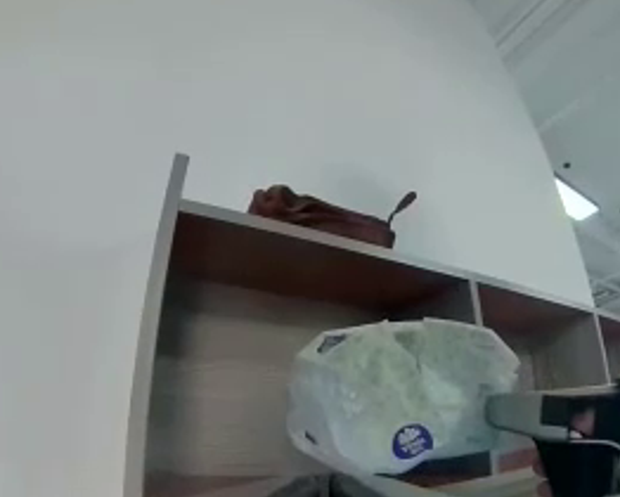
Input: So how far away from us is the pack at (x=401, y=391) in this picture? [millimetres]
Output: around 226 mm
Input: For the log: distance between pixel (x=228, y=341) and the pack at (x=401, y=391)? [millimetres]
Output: around 207 mm
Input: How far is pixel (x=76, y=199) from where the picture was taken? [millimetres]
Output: around 373 mm
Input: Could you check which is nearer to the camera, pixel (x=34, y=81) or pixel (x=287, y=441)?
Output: pixel (x=287, y=441)
